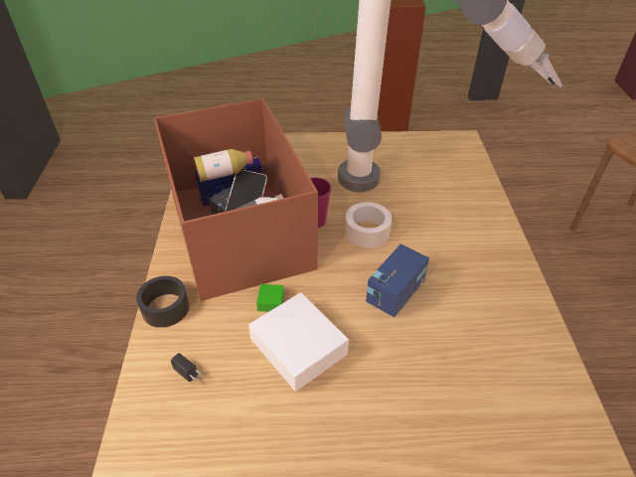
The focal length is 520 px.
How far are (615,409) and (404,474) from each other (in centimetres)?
122.4

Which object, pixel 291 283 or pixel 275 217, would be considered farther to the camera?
pixel 291 283

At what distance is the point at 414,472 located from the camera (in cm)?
82.8

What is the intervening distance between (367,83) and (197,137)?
16.72 inches

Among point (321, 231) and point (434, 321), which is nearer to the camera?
point (434, 321)

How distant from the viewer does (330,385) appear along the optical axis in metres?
0.939

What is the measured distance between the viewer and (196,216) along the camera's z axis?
126.2 cm

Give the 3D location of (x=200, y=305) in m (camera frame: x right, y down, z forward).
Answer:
(-0.244, 0.139, 1.068)

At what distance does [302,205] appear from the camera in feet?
3.270

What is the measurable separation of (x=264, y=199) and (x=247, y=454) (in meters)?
0.498

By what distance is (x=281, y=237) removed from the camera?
1.035 meters

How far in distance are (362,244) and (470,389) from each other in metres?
0.401

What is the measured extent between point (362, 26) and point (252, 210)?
453 mm

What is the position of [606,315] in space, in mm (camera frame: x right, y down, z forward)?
(1104, 295, 1974)

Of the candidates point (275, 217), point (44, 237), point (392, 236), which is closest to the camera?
point (275, 217)

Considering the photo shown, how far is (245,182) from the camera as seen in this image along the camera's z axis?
45.78 inches

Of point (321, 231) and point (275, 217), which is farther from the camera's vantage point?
point (321, 231)

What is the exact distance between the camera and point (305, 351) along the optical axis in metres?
0.931

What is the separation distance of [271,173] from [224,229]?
40.8 centimetres

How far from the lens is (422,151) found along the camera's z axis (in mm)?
1468

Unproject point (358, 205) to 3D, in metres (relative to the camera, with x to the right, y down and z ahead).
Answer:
(0.096, -0.079, 1.225)

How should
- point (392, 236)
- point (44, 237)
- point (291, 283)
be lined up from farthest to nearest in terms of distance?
point (44, 237) > point (392, 236) > point (291, 283)

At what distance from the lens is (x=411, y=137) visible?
1518 mm
